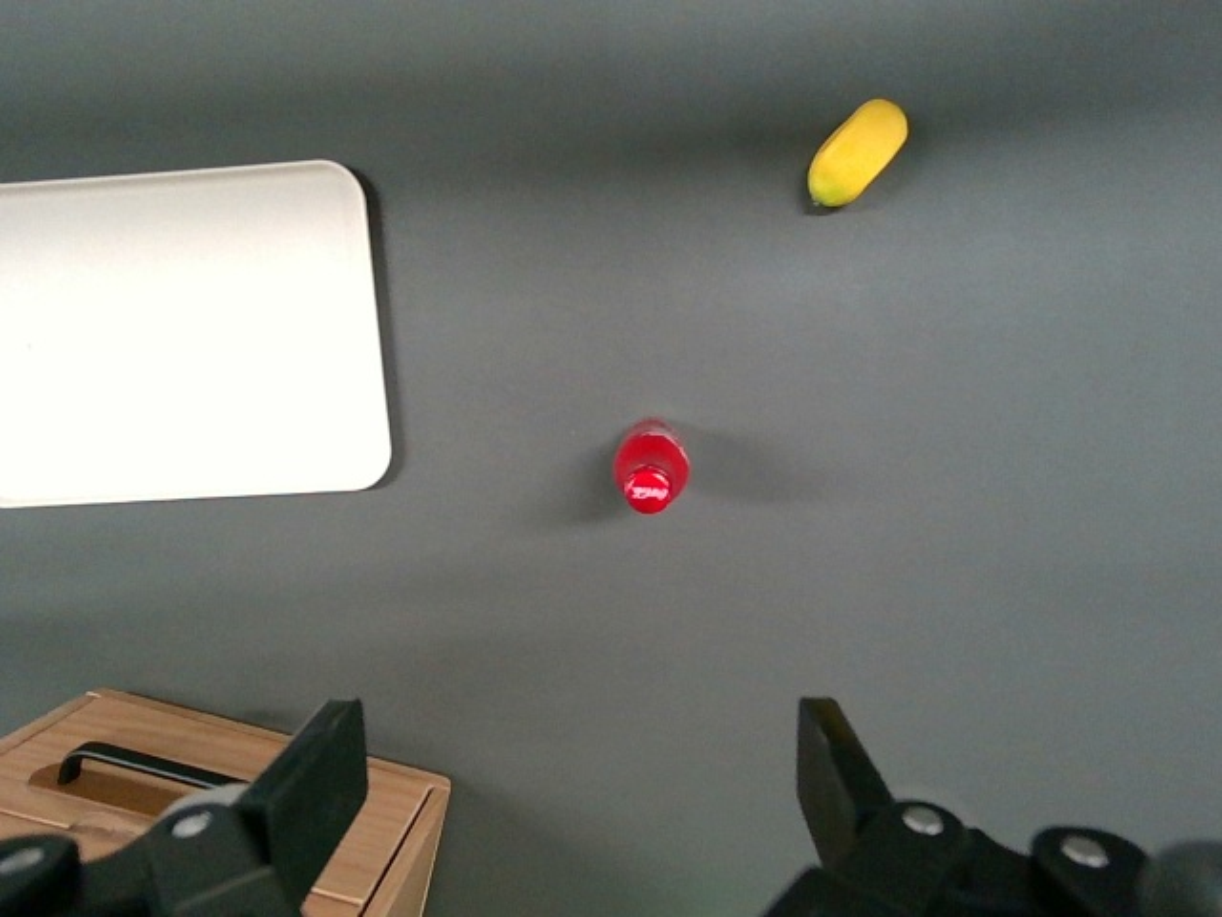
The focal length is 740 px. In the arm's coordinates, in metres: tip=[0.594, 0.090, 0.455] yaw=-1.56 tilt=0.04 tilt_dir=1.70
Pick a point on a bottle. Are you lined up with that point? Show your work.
Bottle: pixel (652, 467)
Going straight down, the gripper lands at: (623, 488)
Gap right in the image ≈ 0.017 m
Gap up in the image ≈ 0.011 m
Image right, in the arm's axes = (cos(yaw), sin(yaw)) = (cos(-1.56), sin(-1.56)) = (0.011, -1.000)
Image up, in the arm's axes = (-sin(yaw), cos(yaw)) = (1.000, 0.011)
Move = gap right × image right + gap up × image up = 0.017 × (0.011, -1.000) + 0.011 × (1.000, 0.011) = (0.011, -0.017) m
Goal = tip + move = (0.594, 0.090) + (0.011, -0.017) = (0.605, 0.073) m
Length of the move = √(0.011² + (-0.017)²) = 0.02025 m
Lined up (within 0.02 m)? 0.02025 ≥ 0.02, so no
